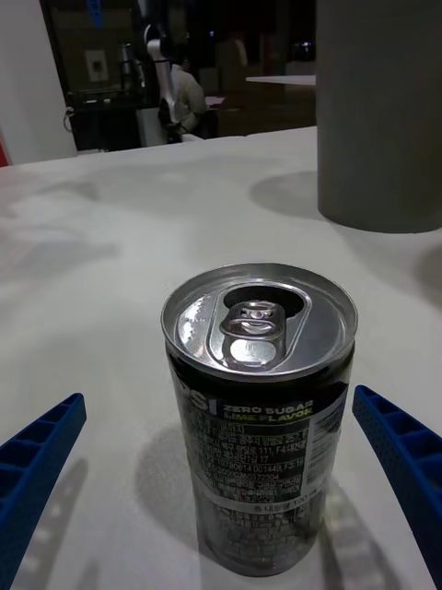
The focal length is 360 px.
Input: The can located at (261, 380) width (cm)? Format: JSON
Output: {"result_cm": 4.4}
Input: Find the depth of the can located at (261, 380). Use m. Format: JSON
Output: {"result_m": 0.077}
